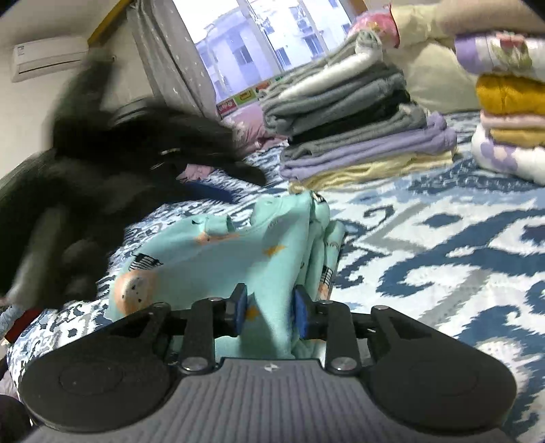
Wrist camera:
- Checking: how far is the spot at pixel <260, 84> from my camera right now?
- The camera is 1644 mm from the spot at pixel <260, 84>.
- Can you estimate how far the spot at pixel <392, 277> is from the spot at pixel <260, 84>?
- Around 1836 mm, point to point.
- Please tell me whether the spot at pixel <439, 212> or the spot at pixel <207, 210> is farther from the camera.
- The spot at pixel <207, 210> sits farther back.
- If you stretched a string from the spot at pixel <439, 212> straight to the spot at pixel <352, 343>, how long would it be?
- They're about 221 mm apart.
